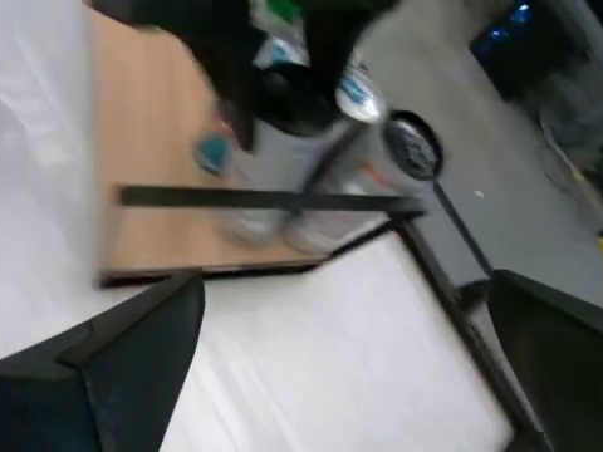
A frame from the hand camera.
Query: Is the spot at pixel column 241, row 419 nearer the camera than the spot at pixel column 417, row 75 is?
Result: Yes
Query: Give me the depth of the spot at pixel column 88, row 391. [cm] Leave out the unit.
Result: 6.2
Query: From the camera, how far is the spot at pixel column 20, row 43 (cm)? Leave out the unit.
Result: 37.8
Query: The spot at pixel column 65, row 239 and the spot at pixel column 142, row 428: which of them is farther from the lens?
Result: spot at pixel column 65, row 239
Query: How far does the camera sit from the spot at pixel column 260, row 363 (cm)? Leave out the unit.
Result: 37.3
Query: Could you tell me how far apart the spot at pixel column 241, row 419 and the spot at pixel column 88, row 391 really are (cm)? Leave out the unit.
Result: 31.8
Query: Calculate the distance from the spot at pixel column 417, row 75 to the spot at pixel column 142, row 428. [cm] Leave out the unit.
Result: 243.0
